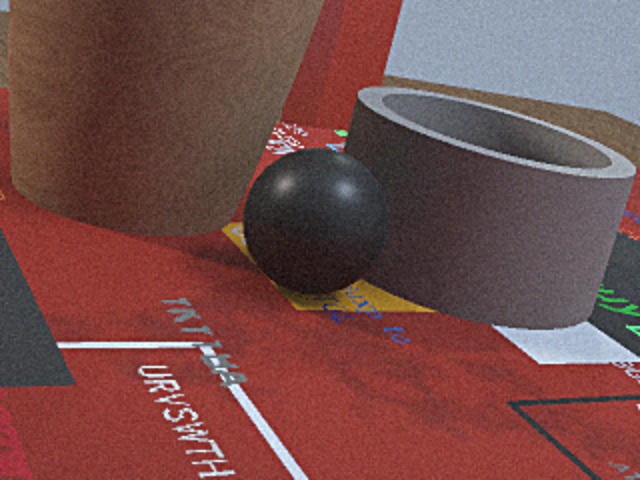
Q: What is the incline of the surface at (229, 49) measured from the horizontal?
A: 83 degrees
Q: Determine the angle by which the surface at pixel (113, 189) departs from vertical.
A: 12 degrees
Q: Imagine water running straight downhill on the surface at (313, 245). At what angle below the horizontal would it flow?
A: 89 degrees
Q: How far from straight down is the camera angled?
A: 72 degrees
